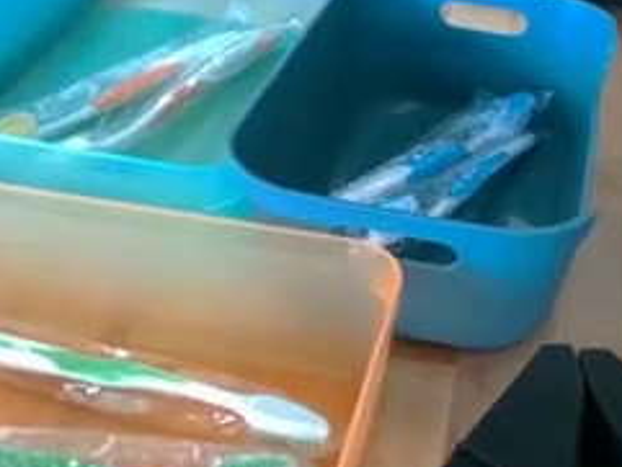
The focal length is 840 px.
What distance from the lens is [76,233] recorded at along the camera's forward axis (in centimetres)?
33.9

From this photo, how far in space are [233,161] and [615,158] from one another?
0.783ft

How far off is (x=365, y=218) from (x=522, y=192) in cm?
14.4

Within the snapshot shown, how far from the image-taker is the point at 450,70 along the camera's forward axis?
0.468 m

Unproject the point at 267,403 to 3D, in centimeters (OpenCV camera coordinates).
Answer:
(-1.4, 6.1, 31.0)

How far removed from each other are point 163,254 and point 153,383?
0.048 meters

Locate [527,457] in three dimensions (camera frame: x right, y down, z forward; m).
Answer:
(0.019, 0.020, 0.071)

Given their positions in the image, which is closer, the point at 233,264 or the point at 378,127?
the point at 233,264

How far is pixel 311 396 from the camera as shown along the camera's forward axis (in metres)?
0.332

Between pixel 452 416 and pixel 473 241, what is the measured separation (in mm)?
75

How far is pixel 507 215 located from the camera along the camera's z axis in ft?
1.321

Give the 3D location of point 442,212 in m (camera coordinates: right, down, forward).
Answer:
(0.057, -0.009, 0.358)

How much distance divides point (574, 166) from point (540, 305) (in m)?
0.100

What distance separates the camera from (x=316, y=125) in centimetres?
42.1

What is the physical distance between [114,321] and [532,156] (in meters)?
0.221

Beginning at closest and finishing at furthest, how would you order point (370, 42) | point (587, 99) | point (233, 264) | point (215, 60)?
point (233, 264)
point (587, 99)
point (370, 42)
point (215, 60)

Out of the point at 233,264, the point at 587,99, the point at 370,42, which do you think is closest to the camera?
the point at 233,264

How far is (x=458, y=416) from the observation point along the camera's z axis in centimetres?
32.3

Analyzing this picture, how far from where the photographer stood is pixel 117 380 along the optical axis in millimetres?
327

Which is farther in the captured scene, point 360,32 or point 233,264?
point 360,32

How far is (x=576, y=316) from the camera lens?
0.361 metres

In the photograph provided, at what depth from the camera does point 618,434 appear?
0.246ft

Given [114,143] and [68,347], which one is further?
[114,143]
